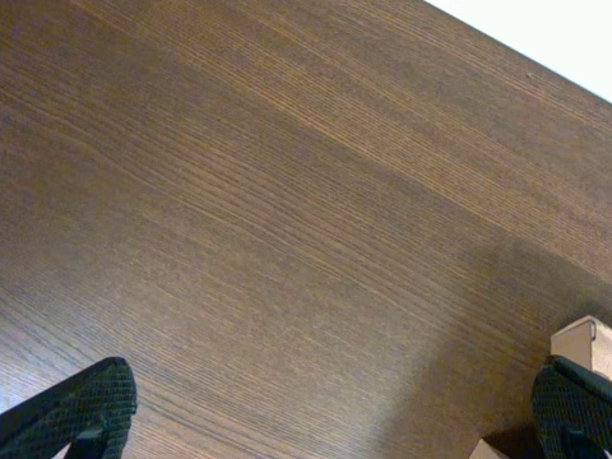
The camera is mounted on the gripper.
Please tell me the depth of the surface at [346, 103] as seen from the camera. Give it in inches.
14 in
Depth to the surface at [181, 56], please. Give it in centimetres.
36 cm
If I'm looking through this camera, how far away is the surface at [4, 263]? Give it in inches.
14 in
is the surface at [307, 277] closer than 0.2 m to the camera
No
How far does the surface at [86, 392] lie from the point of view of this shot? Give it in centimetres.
8 cm
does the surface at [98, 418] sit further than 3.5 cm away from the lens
Yes
